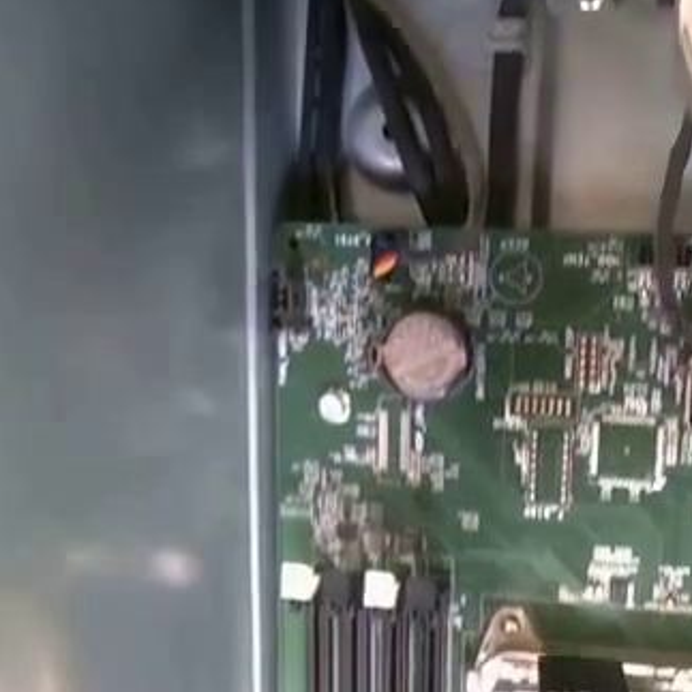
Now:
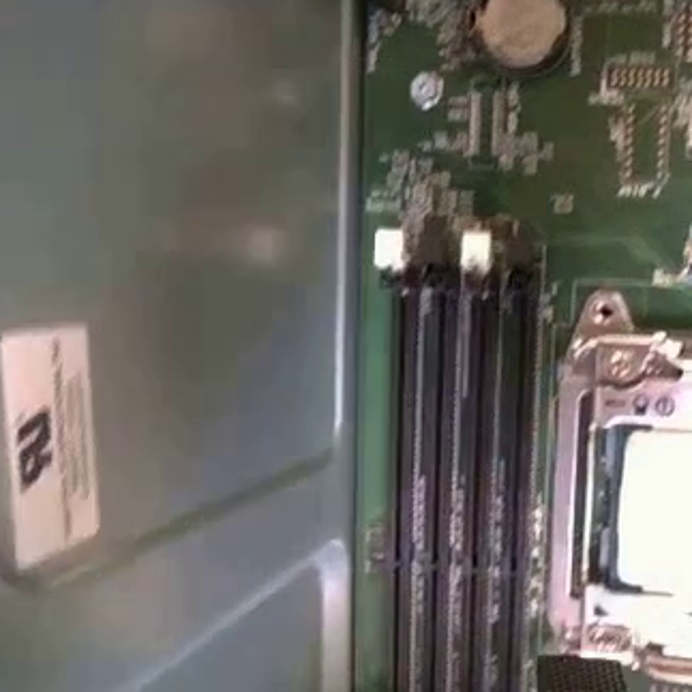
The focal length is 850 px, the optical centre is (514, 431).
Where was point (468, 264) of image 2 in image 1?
[371, 602]
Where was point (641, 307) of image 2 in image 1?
[547, 622]
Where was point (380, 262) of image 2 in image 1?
[287, 594]
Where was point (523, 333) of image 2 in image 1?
[432, 644]
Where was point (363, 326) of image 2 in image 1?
[279, 624]
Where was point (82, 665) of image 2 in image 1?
out of view
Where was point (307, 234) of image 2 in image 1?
[212, 578]
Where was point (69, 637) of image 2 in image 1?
out of view
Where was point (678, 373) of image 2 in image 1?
out of view
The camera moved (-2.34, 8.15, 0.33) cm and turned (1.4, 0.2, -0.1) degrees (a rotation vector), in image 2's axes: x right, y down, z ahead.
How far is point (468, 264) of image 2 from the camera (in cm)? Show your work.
Same point in image 1: (371, 602)
Lens distortion: small
Without the rotation = (371, 602) rotated by (-1.4, -0.2, 0.1) degrees = (367, 624)
Parallax in y = 624 - 264 = 360 px
Pixels from centre = 624 - 431 = 193 px
Depth = (focal length * move down - pixels from centre * move ahead) / parallax = (850 * 8.15 - 193 * 0.33) / 360 = (6927.5 - 63.69) / 360 = 6863.81 / 360 = 19.1 cm
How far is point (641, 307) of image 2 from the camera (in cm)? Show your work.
Same point in image 1: (547, 622)
Lens distortion: small
Without the rotation = (547, 622) rotated by (-1.4, -0.2, 0.1) degrees = (544, 644)
Parallax in y = 644 - 307 = 337 px
Pixels from centre = 644 - 431 = 213 px
Depth = (focal length * move down - pixels from centre * move ahead) / parallax = (850 * 8.15 - 213 * 0.33) / 337 = (6927.5 - 70.29) / 337 = 6857.21 / 337 = 20.3 cm
